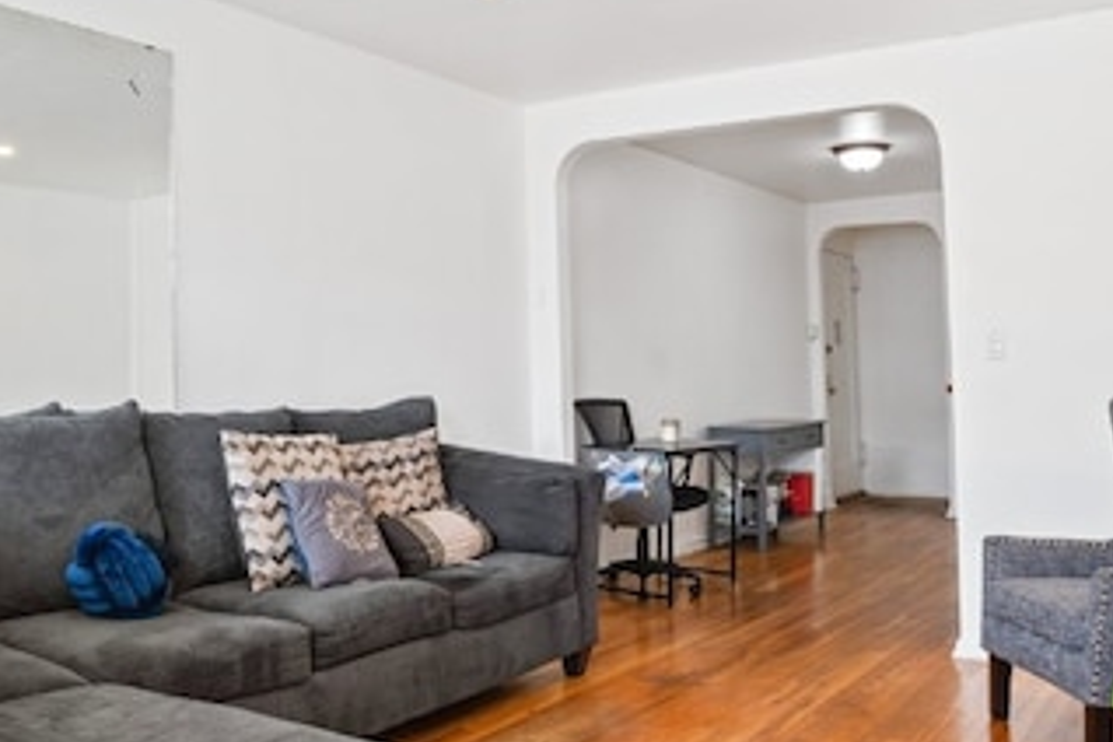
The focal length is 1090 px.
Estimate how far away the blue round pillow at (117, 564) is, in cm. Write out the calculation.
Endpoints: (65, 570), (168, 570)
Actual size ≈ 25.9 cm
Size in pixels = 168 - 65 = 103 px
Depth = focal length · actual size / size in pixels = 1090 · 25.9 / 103 = 274.1 cm
